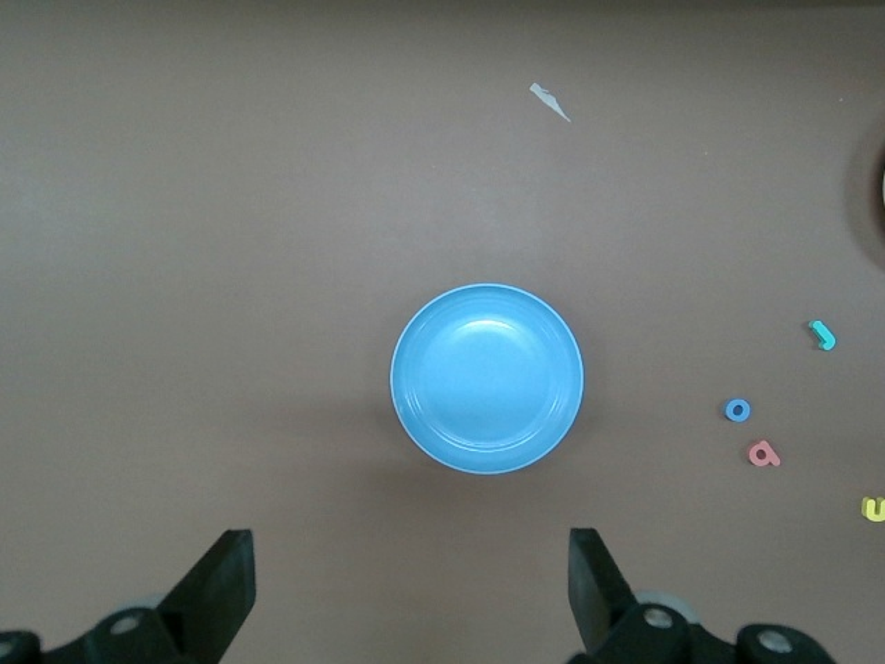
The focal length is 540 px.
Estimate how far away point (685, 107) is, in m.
0.543
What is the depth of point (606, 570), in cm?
12.4
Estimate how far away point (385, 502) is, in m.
0.583
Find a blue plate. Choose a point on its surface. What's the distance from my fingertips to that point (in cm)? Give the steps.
Where the fingertips would meet: at (413, 540), depth ~ 16.4 cm
Blue plate: at (487, 370), depth ~ 56.5 cm
Ahead = object depth - fingertip depth = 56.5 - 16.4 = 40.1 cm
Right of the fingertips ~ 5.3 cm
Down from the fingertips ~ -2.9 cm
Distance = sqrt(ahead**2 + right**2 + down**2) = sqrt(40.1**2 + 5.3**2 + (-2.9)**2) = 40.6 cm
